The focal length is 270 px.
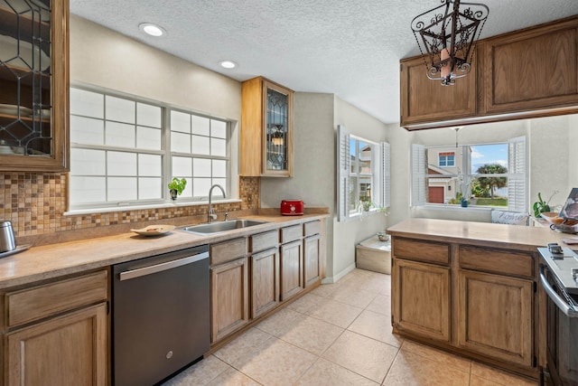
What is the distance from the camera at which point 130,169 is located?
8.05 ft

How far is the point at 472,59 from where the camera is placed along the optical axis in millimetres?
2318

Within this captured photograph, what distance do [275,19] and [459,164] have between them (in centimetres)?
446

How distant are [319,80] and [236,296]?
2.52 metres

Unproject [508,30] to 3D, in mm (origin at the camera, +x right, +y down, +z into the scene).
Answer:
(1729, -1284, 2156)

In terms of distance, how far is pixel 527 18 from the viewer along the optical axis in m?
2.00

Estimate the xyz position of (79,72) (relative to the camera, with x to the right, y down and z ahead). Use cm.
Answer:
(-155, -88, 201)

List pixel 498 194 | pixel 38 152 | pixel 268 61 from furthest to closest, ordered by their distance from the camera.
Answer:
pixel 498 194 > pixel 268 61 > pixel 38 152

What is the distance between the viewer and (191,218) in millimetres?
2754

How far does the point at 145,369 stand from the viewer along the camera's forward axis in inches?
67.8

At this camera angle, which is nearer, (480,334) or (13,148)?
(13,148)

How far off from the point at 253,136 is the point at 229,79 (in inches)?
27.7

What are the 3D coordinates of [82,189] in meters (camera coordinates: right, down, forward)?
(-1.63, -0.03, 2.16)

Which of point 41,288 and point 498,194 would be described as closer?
point 41,288

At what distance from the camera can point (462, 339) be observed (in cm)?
205

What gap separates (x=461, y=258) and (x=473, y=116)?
1.22m

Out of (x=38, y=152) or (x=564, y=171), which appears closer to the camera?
(x=38, y=152)

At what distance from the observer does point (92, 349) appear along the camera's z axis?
152cm

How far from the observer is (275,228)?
275 centimetres

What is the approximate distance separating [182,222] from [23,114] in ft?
4.66

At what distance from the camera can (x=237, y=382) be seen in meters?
1.86

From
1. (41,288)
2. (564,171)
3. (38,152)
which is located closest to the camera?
(41,288)

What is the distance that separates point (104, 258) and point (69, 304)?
0.87 ft
